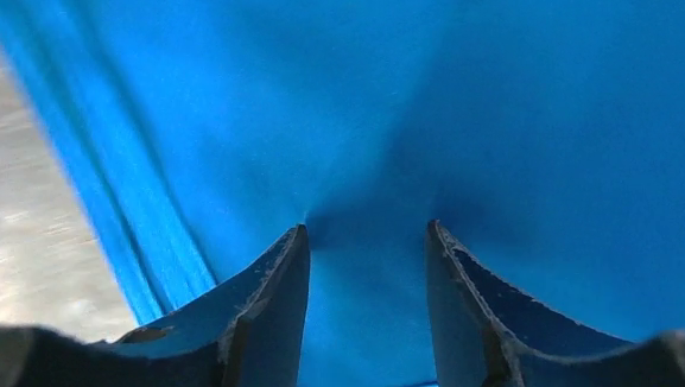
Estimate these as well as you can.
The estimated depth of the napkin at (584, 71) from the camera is 5.0 inches.
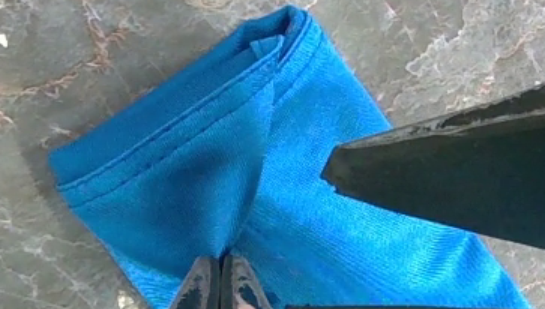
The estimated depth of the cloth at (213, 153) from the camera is 6.3 inches.
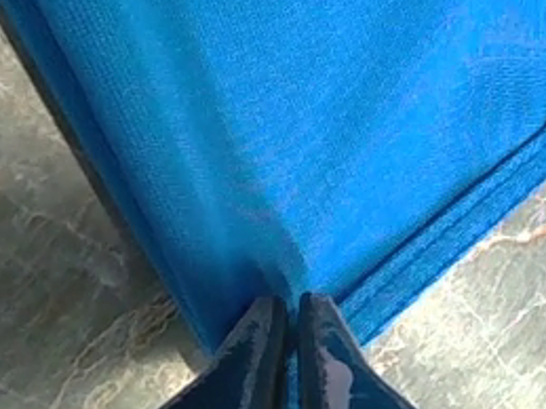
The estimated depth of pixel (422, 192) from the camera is 6.6 inches.
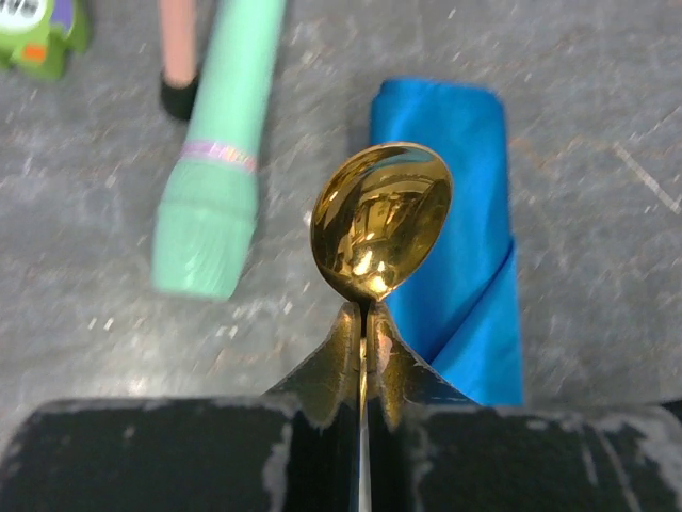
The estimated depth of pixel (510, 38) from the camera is 11.3 inches.
